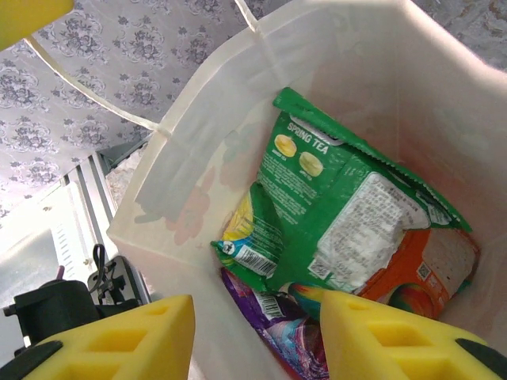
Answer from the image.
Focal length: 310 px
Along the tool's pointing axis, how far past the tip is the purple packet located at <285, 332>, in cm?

9.2

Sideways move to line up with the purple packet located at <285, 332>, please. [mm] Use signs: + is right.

22

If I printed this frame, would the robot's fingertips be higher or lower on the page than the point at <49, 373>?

higher

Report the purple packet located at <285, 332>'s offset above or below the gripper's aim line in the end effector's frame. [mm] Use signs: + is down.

121

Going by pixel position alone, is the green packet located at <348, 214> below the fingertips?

no

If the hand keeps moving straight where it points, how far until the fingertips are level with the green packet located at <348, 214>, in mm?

89

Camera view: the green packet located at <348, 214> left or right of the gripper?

right

